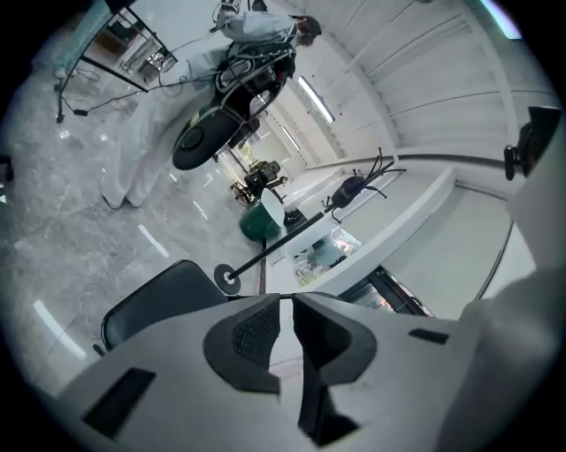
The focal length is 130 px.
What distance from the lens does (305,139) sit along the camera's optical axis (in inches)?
180.99

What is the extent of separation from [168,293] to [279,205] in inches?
106.51

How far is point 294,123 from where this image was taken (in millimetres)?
4342

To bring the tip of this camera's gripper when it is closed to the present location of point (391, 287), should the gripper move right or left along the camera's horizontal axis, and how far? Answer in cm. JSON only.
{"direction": "right", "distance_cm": 82.9}

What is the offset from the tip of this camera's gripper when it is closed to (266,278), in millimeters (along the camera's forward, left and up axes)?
(1387, 226, -554)

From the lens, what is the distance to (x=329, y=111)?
2.161 m

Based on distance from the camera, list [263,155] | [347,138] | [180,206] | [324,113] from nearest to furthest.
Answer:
[180,206], [324,113], [347,138], [263,155]

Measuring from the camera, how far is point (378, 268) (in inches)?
39.64

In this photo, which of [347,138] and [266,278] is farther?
[347,138]

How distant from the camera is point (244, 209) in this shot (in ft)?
9.016

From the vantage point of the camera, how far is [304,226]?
3.225ft

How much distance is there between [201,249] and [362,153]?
3.587 metres

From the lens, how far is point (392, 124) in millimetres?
1450

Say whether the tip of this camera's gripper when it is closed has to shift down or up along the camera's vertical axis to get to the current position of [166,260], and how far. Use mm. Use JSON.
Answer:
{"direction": "down", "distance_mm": 165}

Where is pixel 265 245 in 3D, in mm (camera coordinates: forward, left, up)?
(2276, 337, -328)

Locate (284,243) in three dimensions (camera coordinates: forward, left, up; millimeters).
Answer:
(1009, 7, -124)

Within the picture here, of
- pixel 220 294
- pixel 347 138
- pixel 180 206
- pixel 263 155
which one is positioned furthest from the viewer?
pixel 263 155

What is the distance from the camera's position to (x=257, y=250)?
2073mm

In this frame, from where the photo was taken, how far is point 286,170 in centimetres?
509.0

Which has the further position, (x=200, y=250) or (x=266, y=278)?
(x=266, y=278)

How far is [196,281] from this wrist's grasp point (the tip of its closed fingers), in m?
0.469

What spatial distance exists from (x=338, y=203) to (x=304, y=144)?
4.861m

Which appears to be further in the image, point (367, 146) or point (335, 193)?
point (367, 146)

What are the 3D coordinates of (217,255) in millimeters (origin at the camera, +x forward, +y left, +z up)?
(1170, 646, -272)

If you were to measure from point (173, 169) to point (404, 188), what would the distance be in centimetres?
291.1

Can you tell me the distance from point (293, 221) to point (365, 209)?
1.770 meters

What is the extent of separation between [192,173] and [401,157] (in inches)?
129.05
